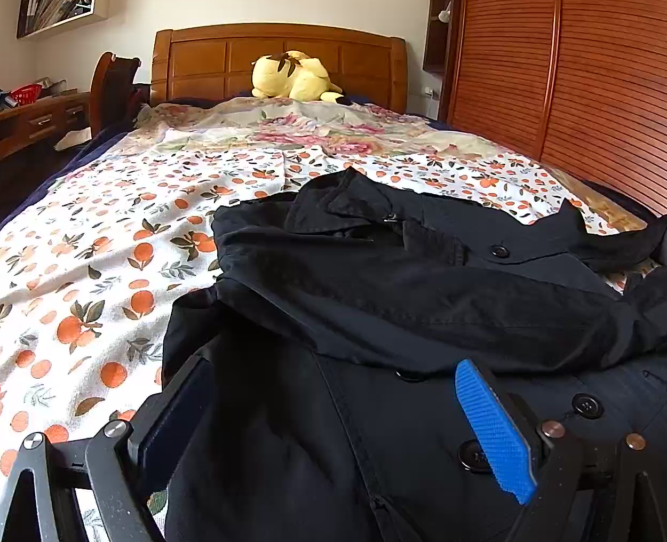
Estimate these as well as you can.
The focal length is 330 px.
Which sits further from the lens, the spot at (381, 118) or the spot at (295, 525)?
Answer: spot at (381, 118)
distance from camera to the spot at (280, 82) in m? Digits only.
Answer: 1.297
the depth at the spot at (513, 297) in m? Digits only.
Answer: 0.219
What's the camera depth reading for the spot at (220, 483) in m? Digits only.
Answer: 0.116
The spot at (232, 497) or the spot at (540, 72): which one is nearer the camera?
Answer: spot at (232, 497)
